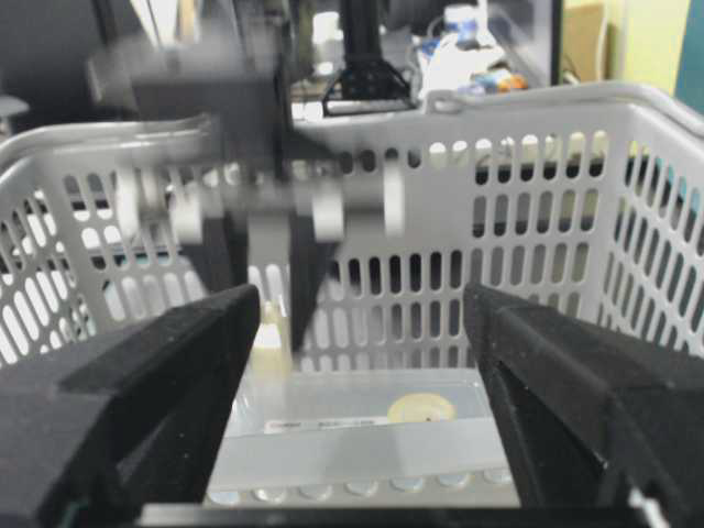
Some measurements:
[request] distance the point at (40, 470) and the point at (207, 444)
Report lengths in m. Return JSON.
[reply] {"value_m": 0.048}
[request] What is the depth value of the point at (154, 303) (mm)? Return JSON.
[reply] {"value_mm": 456}
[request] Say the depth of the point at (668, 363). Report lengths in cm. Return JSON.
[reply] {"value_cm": 9.5}
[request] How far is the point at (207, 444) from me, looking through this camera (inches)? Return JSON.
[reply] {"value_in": 4.9}
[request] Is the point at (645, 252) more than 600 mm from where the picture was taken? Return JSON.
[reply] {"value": false}
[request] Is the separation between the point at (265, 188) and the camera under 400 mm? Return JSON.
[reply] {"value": true}
